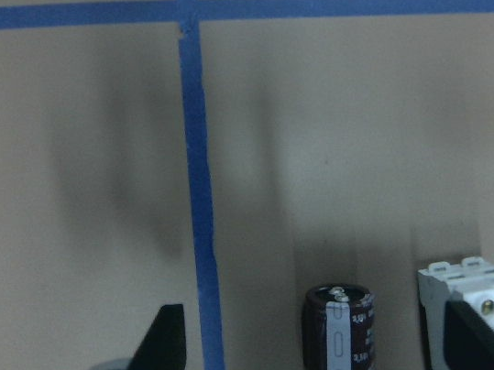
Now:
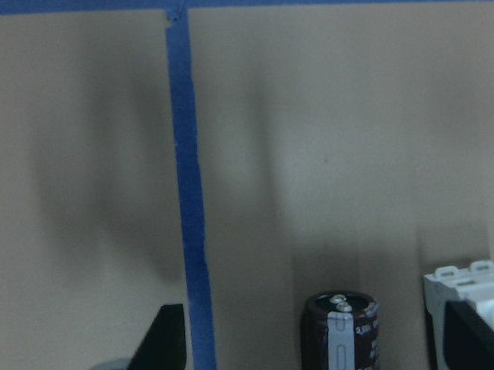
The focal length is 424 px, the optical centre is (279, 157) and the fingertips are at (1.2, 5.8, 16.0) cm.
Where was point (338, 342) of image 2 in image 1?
[336, 330]
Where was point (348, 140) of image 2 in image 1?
[347, 143]
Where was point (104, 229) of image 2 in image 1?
[118, 223]
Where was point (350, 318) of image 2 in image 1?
[347, 307]
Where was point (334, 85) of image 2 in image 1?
[334, 92]
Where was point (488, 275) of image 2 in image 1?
[478, 270]
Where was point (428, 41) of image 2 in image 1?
[423, 51]
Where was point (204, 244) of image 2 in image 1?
[213, 238]
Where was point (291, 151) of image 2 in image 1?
[294, 153]
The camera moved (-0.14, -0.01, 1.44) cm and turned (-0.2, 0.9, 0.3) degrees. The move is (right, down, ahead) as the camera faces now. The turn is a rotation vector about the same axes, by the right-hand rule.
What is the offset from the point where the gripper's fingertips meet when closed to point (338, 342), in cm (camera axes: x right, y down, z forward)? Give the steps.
Match in image 1: (336, 330)
Lens distortion: small, but the point shifts too little to triangulate reliably
Estimated depth ≈ 16.3 cm
Right of the camera = (x - centre x) × depth / focal length = (338 - 279) × 16.3 / 424 = 2.3 cm
Down from the camera = (y - centre y) × depth / focal length = (342 - 157) × 16.3 / 424 = 7.1 cm
Offset = (right, down, depth) - fingertips = (2.3, 7.1, 16.3) - (1.2, 5.8, 16.0) = (1.1, 1.3, 0.3) cm
Between the fingers? maybe
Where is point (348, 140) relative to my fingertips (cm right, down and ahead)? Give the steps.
Match in image 1: (347, 143)
Lens distortion: small
With the camera's turn undone = (347, 143) rotated by (0.2, -0.9, -0.3) degrees = (340, 141)
Shift in x = 340 - 348 = -8 px, too small to triangulate
Estimated depth ≈ 19.3 cm
Right of the camera = (x - centre x) × depth / focal length = (348 - 279) × 19.3 / 424 = 3.1 cm
Down from the camera = (y - centre y) × depth / focal length = (140 - 157) × 19.3 / 424 = -0.8 cm
Offset = (right, down, depth) - fingertips = (3.1, -0.8, 19.3) - (1.2, 5.8, 16.0) = (1.9, -6.6, 3.3) cm
Between the fingers? no
